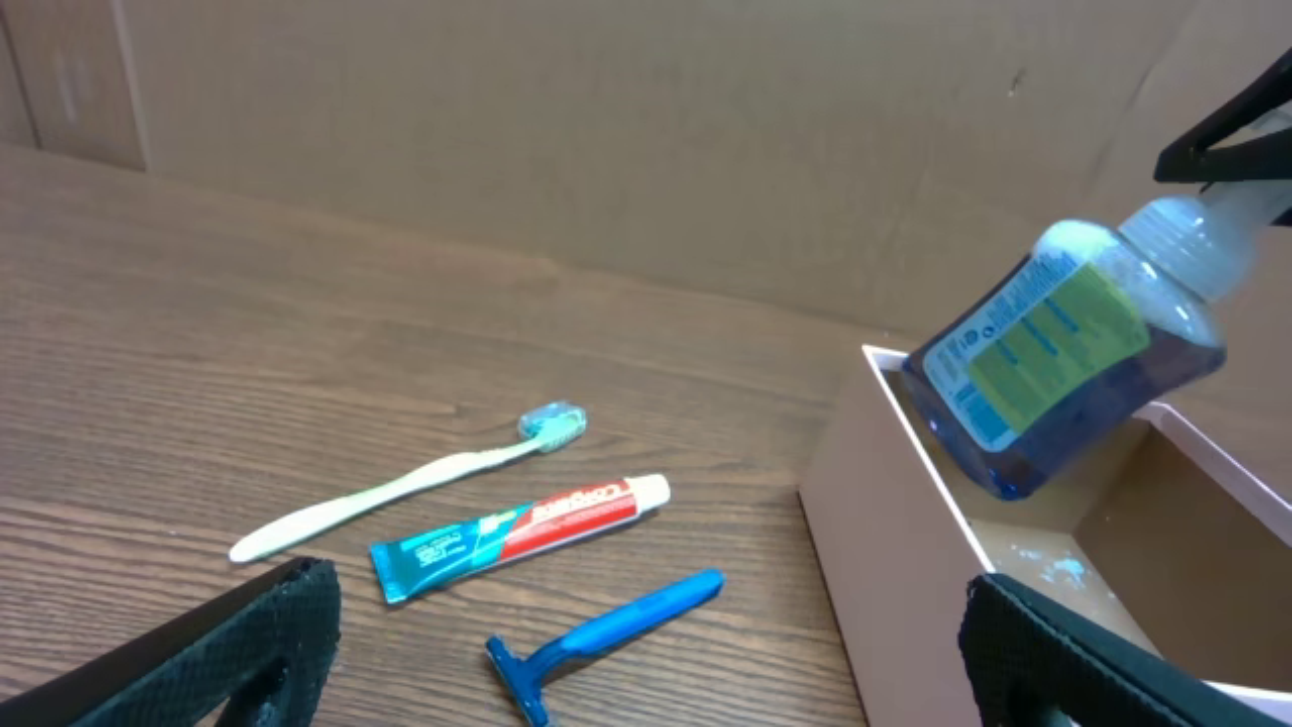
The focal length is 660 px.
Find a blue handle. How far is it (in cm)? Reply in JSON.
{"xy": [671, 602], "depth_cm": 29.0}
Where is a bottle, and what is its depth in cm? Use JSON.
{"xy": [1093, 332], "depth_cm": 24.5}
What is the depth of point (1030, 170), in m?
0.549
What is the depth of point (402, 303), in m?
0.480
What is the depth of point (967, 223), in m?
0.573
